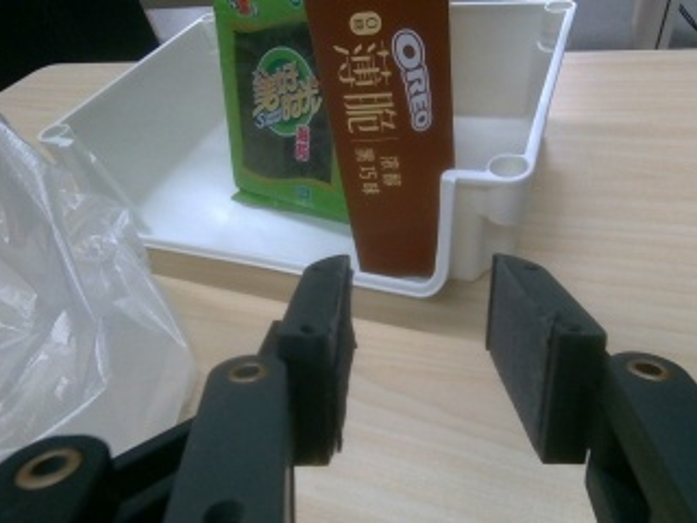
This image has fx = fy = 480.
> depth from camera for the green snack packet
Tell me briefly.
Estimated at 293 millimeters.
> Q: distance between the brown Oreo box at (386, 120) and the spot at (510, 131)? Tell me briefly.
Estimated: 179 millimeters.
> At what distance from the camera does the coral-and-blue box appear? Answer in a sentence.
I can't answer that: there isn't a coral-and-blue box in the photo.
